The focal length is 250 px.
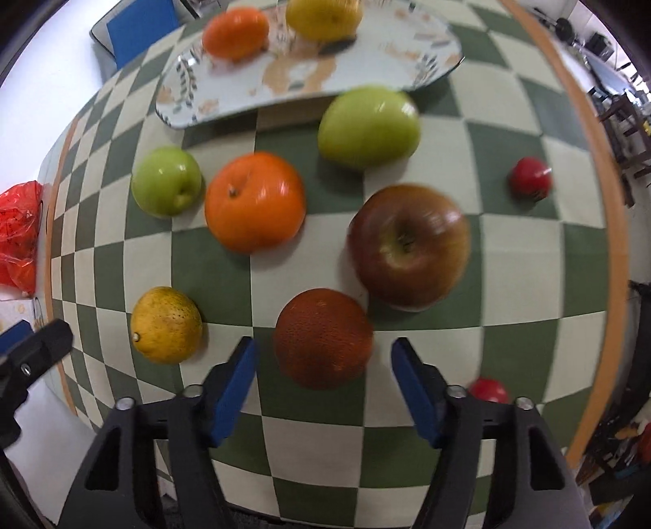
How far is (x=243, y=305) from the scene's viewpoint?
17.3 cm

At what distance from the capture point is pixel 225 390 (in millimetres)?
76

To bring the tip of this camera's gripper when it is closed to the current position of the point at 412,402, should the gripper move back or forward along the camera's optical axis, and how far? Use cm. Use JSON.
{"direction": "back", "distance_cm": 4.2}

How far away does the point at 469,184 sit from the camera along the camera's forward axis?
0.141m

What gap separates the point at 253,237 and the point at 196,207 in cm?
8.5

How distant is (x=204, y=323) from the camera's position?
18.1 cm

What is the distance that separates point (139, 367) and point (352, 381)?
22.2 centimetres

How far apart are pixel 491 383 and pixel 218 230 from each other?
19.7 centimetres

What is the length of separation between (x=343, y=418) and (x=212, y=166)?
22.1 centimetres

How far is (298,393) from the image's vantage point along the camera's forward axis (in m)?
0.167

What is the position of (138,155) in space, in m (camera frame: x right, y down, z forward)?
(-0.207, -0.136, 0.200)

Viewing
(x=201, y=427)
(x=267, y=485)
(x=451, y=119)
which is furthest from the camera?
(x=267, y=485)

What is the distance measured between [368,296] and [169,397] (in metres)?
0.215

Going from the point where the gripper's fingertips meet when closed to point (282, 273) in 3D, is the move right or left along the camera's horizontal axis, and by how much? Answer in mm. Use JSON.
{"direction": "left", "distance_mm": 28}

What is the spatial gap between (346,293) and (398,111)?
11.5 cm

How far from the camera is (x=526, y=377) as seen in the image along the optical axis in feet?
0.434

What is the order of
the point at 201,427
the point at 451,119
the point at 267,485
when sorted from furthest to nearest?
the point at 267,485 > the point at 451,119 > the point at 201,427

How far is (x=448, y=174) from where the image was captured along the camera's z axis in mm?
144

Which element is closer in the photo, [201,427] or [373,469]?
[201,427]

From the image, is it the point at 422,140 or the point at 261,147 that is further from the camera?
the point at 261,147

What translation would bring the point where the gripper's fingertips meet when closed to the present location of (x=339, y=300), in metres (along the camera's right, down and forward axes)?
(0.007, -0.024, 0.000)

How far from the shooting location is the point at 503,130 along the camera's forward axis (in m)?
0.132

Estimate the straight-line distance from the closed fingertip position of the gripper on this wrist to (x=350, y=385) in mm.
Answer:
51

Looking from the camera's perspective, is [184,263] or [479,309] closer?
[479,309]

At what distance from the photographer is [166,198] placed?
150 millimetres

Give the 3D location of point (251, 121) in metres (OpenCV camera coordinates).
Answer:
(-0.059, -0.127, 0.171)

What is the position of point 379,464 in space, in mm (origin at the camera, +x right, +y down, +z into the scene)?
(44, 149, 155)
